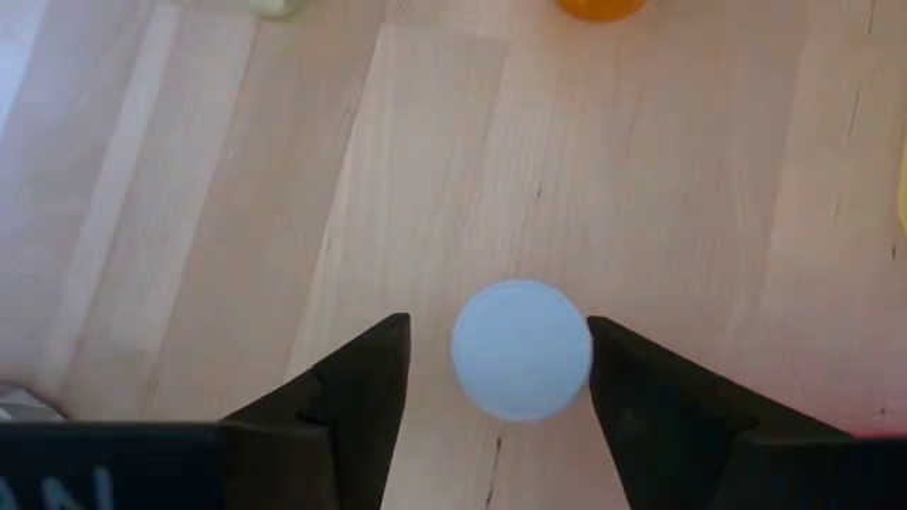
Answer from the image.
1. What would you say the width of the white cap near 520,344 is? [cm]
2.6 cm.
